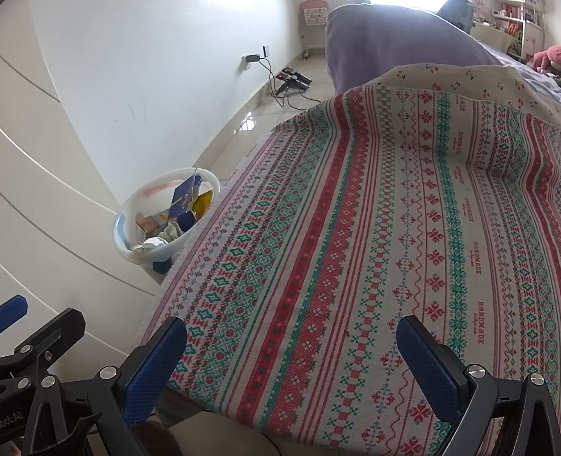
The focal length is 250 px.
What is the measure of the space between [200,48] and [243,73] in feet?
1.357

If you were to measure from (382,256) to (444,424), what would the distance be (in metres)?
0.160

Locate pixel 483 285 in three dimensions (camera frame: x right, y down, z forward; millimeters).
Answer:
(191, 51, 179)

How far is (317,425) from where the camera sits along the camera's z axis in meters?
0.137

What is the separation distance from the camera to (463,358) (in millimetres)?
143

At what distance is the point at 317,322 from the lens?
192mm

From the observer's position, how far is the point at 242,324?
20.0 centimetres

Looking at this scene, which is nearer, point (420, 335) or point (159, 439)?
point (420, 335)

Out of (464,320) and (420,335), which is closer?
(420,335)

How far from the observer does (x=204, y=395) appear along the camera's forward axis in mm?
163

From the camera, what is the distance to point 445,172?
290mm

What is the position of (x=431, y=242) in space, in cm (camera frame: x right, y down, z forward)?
(15.1, 1.3, 22.3)

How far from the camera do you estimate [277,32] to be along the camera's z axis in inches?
61.94

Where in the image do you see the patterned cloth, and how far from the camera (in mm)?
[393, 225], 245 mm

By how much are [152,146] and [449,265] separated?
775 millimetres

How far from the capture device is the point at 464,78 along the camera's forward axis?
222 millimetres

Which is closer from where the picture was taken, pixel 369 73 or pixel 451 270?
pixel 451 270

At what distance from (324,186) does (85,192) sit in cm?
42.7
